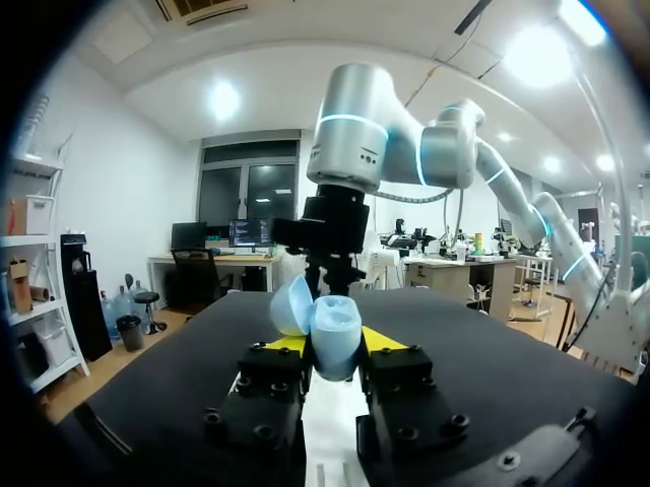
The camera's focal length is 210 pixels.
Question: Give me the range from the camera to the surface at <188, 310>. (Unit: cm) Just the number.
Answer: 217.5

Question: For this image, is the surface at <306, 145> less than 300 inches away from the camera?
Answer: Yes

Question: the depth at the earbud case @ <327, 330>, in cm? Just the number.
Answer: 10.7

